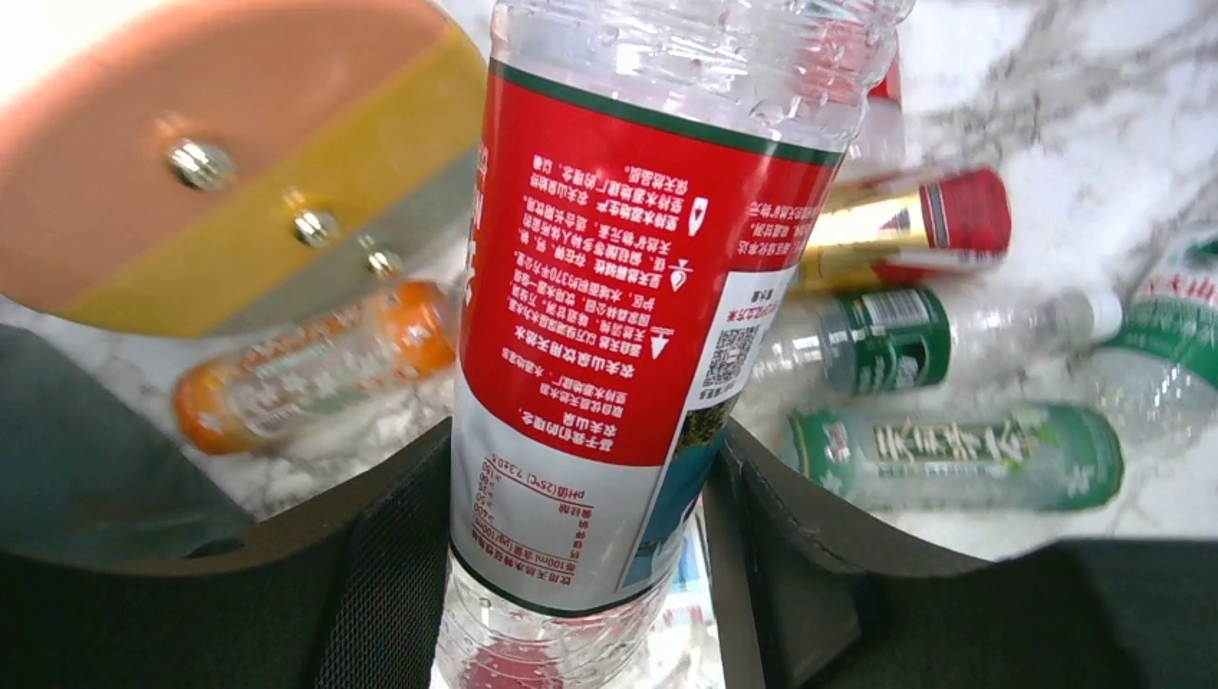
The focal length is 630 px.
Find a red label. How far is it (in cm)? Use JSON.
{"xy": [637, 201], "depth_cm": 8.3}
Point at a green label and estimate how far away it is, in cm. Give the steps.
Location: (898, 316)
Opposite edges: (890, 291), (903, 387)
Size in the image = √((903 − 890)² + (387 − 291)²) = 97 px
Physical size ≈ 5.7 cm
Distance = focal length × physical size ÷ size in the image = 630 × 5.7 ÷ 97 = 37.0 cm
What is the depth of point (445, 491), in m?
0.12
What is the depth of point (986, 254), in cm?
35.1
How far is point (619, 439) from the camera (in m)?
0.10
